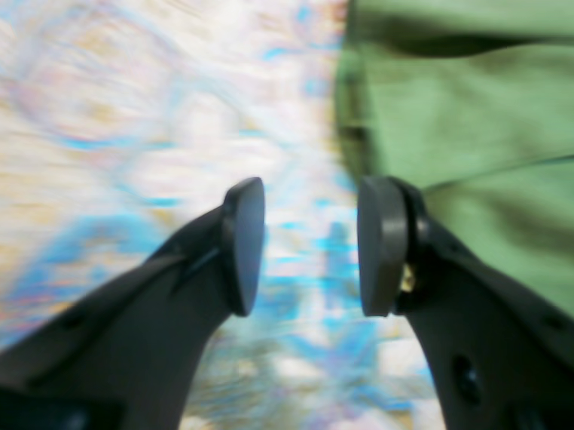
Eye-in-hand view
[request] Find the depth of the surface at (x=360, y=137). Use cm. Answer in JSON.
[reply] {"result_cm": 18.7}
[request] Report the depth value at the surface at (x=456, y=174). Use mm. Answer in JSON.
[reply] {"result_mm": 180}
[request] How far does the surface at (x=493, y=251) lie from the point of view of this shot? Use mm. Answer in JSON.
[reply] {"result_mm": 174}
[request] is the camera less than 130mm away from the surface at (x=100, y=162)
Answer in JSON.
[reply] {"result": false}
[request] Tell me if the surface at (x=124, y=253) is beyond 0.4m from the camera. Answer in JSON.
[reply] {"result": false}
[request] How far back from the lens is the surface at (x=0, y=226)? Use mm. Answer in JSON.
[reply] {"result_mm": 206}
